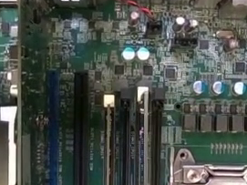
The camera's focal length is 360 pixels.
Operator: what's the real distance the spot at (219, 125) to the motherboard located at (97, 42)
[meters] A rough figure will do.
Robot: Close to 0.10 m.
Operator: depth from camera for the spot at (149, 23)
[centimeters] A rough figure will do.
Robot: Around 23 cm.
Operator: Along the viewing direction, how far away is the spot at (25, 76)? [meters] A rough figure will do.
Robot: Roughly 0.17 m.
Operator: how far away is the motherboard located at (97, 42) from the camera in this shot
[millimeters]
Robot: It's roughly 241 mm from the lens.
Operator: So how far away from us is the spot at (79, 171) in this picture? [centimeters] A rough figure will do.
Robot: Roughly 23 cm from the viewpoint.
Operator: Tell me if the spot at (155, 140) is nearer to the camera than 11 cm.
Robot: No
